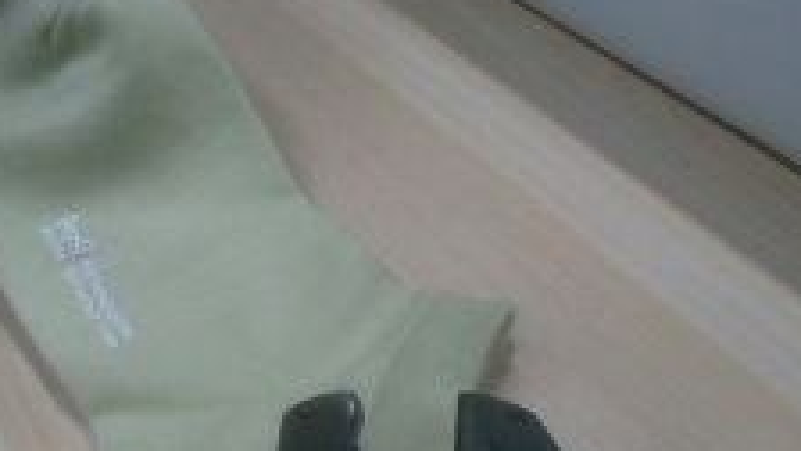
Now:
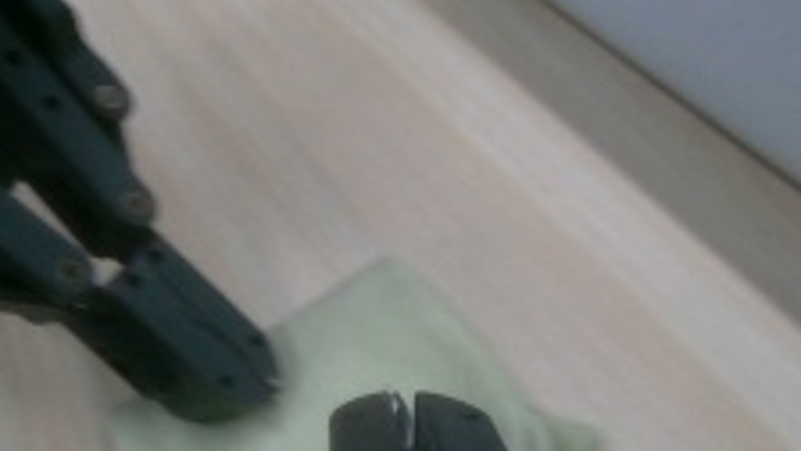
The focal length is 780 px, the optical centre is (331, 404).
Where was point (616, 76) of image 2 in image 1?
[540, 30]
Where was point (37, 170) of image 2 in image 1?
moved
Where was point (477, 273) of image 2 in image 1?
[414, 211]
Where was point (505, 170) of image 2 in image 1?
[437, 117]
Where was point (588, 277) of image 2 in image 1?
[523, 208]
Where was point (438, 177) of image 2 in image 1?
[371, 127]
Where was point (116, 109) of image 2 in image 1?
moved
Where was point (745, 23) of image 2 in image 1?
out of view
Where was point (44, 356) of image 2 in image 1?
out of view
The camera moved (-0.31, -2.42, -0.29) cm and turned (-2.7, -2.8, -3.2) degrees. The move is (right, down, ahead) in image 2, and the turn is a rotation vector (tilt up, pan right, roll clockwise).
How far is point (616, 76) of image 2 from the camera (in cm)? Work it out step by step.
Match in image 1: (540, 30)
Lens distortion: small
Without the rotation = (540, 30) rotated by (2.7, 2.8, 3.2) degrees = (610, -9)
Shift in y = -9 - 76 = -85 px
Pixels from centre = -9 - 404 = -413 px
Depth = (focal length · move down - pixels from centre · move ahead) / shift = (780 · (-2.42) - (-413) · (-0.29)) / (-85) = (-1887.6 - 119.77) / (-85) = -2007.37 / (-85) = 23.6 cm
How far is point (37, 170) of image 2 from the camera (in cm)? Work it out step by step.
Match in image 1: it moved, so can't triangulate
Depth ≈ 16.1 cm
